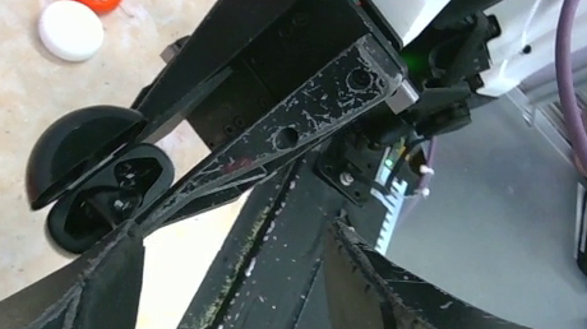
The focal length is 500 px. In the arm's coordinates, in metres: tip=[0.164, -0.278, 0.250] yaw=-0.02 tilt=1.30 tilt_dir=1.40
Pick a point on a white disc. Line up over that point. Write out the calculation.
White disc: pixel (69, 28)
Spot straight below the gripper: (74, 312)
Offset right in the picture ≈ -0.035 m
Offset up in the picture ≈ 0.206 m
Picture right, in the arm's axes = (cos(yaw), sin(yaw)) = (cos(-0.02), sin(-0.02)) = (1.000, -0.020)
Picture up, in the arm's axes = (-sin(yaw), cos(yaw)) = (0.020, 1.000)
Move = offset right × picture right + offset up × picture up = -0.035 × (1.000, -0.020) + 0.206 × (0.020, 1.000) = (-0.031, 0.207) m
Goal = tip + move = (0.164, -0.278) + (-0.031, 0.207) = (0.133, -0.071) m
Distance to move = √((-0.031)² + 0.207²) = 0.209 m
Lined up before the move (within 0.02 m)? 0.209 ≥ 0.02, so no
